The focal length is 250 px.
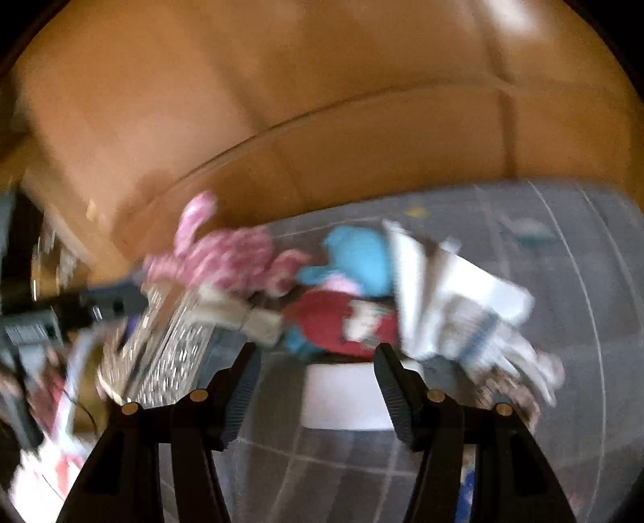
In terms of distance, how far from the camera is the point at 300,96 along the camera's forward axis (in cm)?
30.0

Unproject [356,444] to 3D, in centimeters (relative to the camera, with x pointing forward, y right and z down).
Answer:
(17.8, 3.5, 14.1)

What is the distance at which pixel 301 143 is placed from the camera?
0.37 metres

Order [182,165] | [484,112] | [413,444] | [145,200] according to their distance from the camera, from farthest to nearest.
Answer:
[145,200] > [182,165] > [484,112] > [413,444]

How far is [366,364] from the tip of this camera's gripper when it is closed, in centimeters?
9.1

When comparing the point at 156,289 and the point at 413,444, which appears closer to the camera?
the point at 413,444

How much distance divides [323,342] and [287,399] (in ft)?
0.26

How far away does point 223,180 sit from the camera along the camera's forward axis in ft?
1.49

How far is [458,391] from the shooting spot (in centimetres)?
17.2

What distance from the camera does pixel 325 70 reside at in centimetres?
25.9

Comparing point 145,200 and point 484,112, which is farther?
point 145,200

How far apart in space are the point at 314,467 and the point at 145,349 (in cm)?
20.7

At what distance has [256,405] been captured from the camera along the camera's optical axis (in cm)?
23.8

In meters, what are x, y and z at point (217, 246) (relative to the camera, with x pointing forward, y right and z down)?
(0.273, -0.115, -0.040)

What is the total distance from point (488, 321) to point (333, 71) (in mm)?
361

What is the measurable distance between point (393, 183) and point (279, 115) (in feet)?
0.73

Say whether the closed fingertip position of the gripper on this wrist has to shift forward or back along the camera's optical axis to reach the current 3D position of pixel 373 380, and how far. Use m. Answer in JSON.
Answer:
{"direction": "forward", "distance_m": 0.063}

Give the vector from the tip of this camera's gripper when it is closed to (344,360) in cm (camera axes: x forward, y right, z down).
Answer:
(10.4, 2.6, 4.1)

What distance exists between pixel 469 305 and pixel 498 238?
0.15m

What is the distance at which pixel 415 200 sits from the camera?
347 mm

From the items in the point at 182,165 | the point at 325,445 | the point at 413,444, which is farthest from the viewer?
the point at 182,165

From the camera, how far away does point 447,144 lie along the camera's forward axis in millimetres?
305

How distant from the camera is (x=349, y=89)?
0.912 ft

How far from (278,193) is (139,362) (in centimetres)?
37.9

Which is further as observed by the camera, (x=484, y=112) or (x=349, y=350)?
(x=484, y=112)

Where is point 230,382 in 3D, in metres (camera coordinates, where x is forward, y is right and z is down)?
(0.081, -0.031, 0.037)

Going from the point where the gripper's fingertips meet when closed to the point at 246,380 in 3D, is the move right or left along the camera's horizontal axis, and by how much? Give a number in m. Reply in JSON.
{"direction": "left", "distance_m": 0.029}
